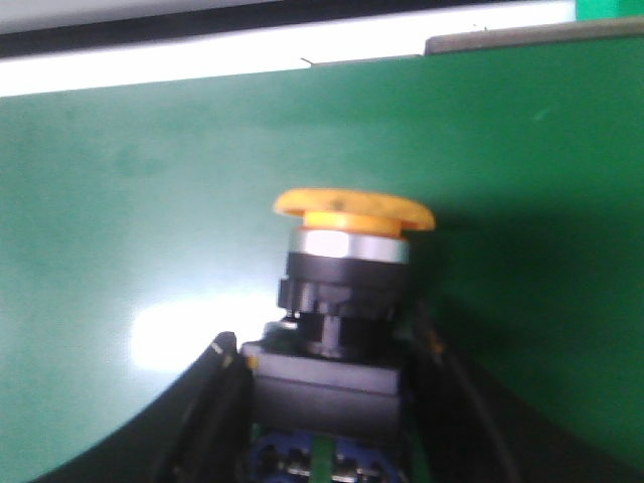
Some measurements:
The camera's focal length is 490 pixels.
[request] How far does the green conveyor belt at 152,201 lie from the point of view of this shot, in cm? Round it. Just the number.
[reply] 15
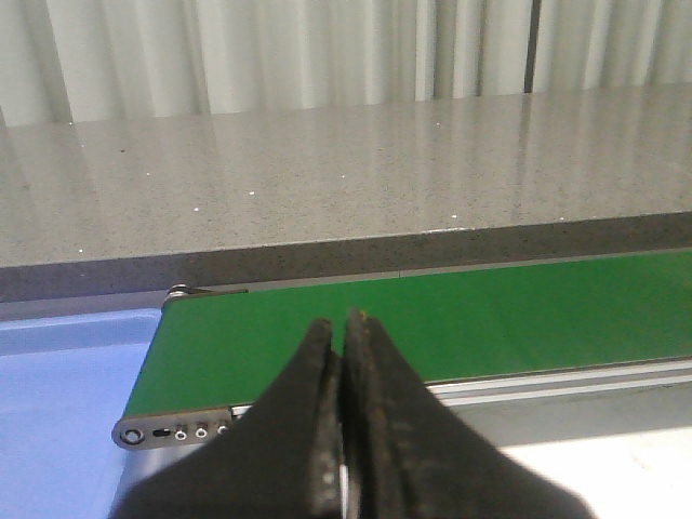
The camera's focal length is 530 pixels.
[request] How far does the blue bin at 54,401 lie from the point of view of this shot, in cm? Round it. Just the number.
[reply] 49
